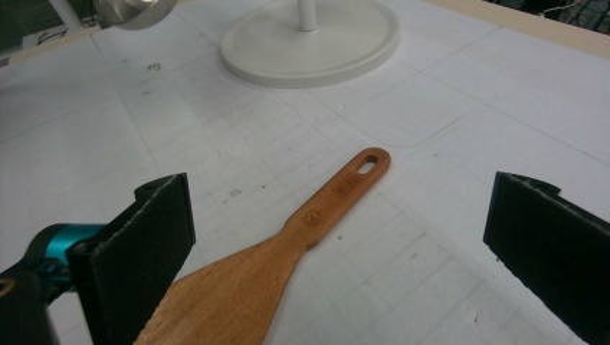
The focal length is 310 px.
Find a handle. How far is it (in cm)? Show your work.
Pixel: (317, 217)
Endpoints: (323, 184), (349, 209)
Apparent size = √((349 − 323)² + (209 − 184)²) = 36 px
True size ≈ 2.5 cm
Distance = focal length × true size / apparent size = 310 × 2.5 / 36 = 21.5 cm
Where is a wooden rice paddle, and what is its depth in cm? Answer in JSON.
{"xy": [216, 308], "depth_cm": 16.8}
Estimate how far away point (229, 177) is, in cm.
23.9
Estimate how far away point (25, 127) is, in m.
0.320
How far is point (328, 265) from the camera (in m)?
0.184
